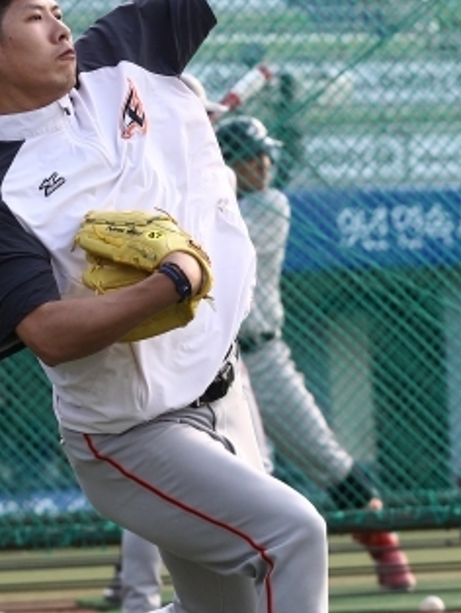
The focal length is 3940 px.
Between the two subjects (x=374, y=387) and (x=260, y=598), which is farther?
(x=374, y=387)

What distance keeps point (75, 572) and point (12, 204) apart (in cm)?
1541

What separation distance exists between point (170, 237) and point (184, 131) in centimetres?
90

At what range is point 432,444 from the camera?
1759cm

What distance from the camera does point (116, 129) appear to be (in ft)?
26.7

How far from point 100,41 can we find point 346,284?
29.4ft

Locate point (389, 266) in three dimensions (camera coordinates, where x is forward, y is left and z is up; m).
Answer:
(17.44, -0.70, 0.18)

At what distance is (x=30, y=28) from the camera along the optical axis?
8.17 meters

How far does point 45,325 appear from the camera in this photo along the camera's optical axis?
754 centimetres

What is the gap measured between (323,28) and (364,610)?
2582mm

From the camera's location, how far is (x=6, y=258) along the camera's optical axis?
7707 millimetres

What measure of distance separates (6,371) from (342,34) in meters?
2.27

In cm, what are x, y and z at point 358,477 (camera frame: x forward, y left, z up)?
(1715, -56, -74)

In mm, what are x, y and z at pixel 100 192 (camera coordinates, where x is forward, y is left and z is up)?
(7964, 263, 231)

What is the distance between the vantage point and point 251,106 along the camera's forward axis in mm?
17202

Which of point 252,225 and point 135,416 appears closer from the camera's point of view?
point 135,416

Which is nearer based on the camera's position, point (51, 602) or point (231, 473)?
point (231, 473)

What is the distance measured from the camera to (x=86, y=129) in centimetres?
813

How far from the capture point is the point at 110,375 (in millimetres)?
7877

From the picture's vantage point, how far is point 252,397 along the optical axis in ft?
49.1

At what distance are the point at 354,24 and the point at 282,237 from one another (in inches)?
53.8
